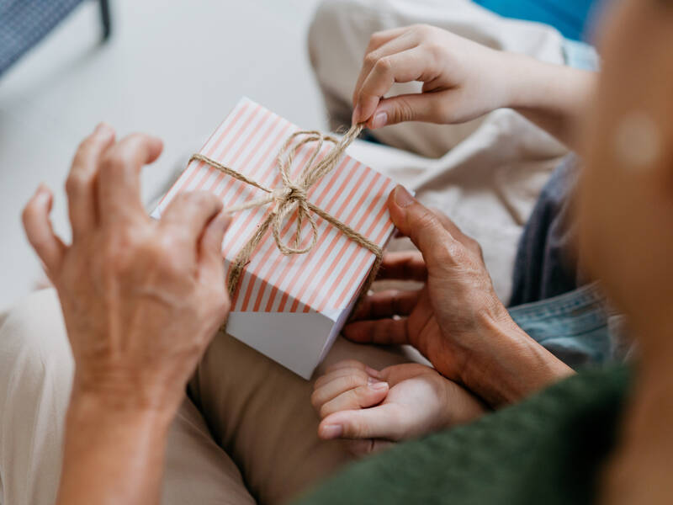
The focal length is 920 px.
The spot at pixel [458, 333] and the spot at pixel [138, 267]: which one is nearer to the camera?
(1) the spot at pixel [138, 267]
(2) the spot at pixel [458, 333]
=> (1) the spot at pixel [138, 267]
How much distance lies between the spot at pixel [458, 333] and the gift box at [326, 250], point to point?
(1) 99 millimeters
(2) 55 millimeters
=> (1) 99 millimeters
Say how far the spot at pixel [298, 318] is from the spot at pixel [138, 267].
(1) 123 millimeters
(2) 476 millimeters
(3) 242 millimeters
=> (1) 123 millimeters
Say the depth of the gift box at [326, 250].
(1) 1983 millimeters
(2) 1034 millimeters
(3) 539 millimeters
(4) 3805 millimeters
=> (3) 539 millimeters
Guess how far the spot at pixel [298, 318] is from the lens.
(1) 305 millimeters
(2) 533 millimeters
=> (2) 533 millimeters
